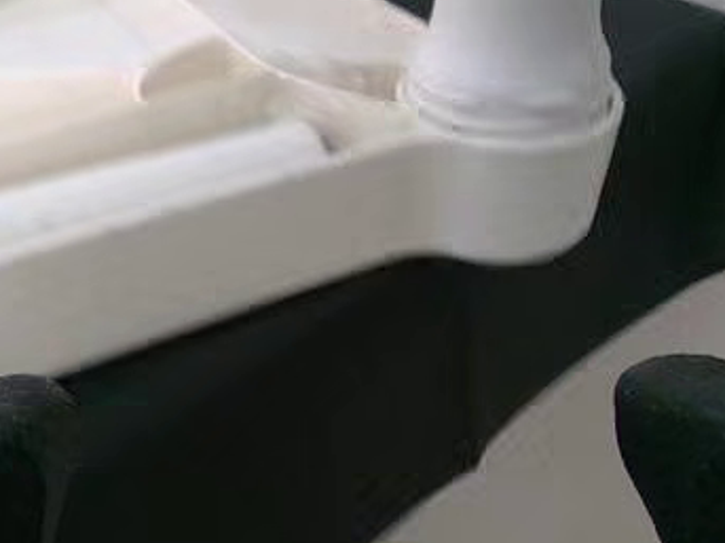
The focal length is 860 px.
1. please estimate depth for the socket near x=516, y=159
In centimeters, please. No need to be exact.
approximately 22 cm
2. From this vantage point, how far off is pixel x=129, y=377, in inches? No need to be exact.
approximately 8 in
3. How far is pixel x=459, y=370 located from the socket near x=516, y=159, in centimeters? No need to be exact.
approximately 9 cm
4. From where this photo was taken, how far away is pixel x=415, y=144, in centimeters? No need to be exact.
approximately 23 cm
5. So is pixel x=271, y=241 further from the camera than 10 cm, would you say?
yes
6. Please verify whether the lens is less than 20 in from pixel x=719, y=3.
yes
